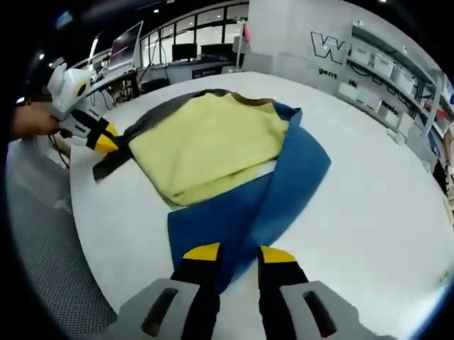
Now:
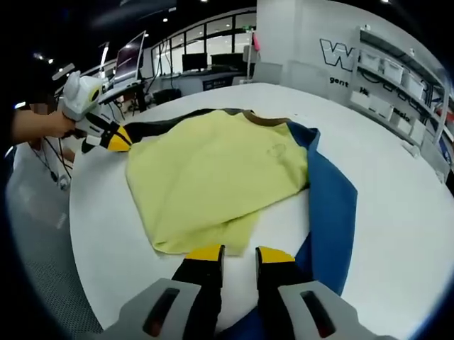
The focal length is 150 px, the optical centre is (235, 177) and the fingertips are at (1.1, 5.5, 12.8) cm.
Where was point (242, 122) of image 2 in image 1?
[231, 103]
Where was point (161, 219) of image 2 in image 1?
[174, 177]
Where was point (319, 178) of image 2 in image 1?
[295, 143]
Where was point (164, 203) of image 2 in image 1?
[174, 164]
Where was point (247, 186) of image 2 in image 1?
[241, 148]
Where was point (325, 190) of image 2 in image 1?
[299, 151]
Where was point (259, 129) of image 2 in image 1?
[247, 108]
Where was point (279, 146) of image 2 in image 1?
[265, 121]
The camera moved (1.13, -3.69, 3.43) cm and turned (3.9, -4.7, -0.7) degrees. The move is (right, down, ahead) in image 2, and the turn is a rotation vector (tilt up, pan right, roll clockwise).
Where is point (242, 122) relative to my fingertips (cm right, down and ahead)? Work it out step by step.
Same point in image 1: (231, 103)
Lens distortion: small
Without the rotation = (231, 103) rotated by (-3.9, 4.7, 0.7) degrees = (244, 115)
Parallax in y = 115 − 122 = -7 px, too small to triangulate
Estimated depth ≈ 31.6 cm
Right of the camera ≈ 1.5 cm
Down from the camera ≈ -12.0 cm
From the fingertips = (right, down, depth) − fingertips = (1.5, -12.0, 31.6) − (1.1, 5.5, 12.8) = (0.4, -17.5, 18.8) cm
Between the fingers? no
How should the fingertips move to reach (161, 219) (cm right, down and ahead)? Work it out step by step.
Same point in image 1: (174, 177)
Lens distortion: too large to triangulate
Estimated depth ≈ 13.7 cm
Right of the camera ≈ -7.7 cm
Down from the camera ≈ 4.4 cm
From the fingertips = (right, down, depth) − fingertips = (-7.7, 4.4, 13.7) − (1.1, 5.5, 12.8) = (-8.8, -1.1, 0.9) cm
Between the fingers? no
